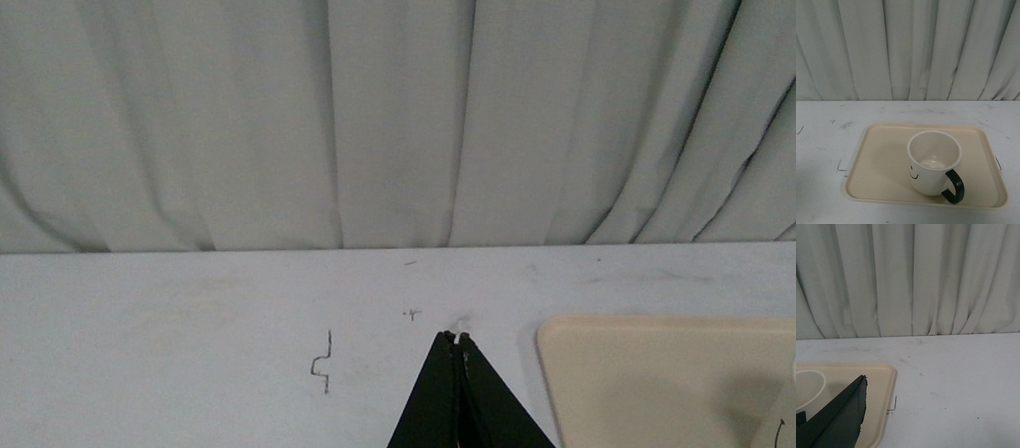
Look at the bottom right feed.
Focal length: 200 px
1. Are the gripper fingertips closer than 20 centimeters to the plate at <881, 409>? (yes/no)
No.
